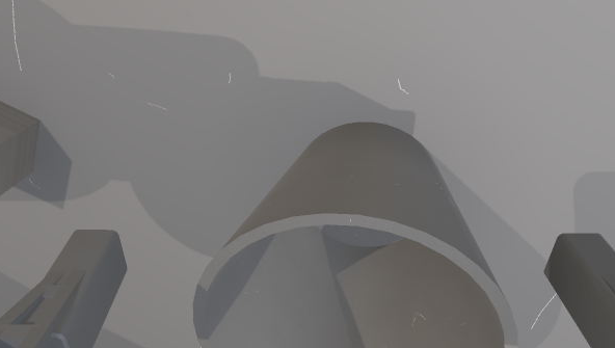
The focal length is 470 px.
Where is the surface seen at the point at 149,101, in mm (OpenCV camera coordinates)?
(-62, -29, 185)

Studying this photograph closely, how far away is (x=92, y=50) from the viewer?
0.586 ft

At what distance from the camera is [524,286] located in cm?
19.9

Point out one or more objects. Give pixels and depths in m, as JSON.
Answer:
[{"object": "cup", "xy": [358, 296], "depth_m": 0.178}]

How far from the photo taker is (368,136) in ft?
0.51

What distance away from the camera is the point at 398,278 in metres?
0.18

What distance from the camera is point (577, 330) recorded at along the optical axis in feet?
0.67

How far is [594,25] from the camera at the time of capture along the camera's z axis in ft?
0.48

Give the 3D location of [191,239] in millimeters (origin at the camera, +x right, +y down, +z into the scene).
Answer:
(-54, 31, 217)

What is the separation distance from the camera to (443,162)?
17.7 cm

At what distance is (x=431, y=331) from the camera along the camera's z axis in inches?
5.96
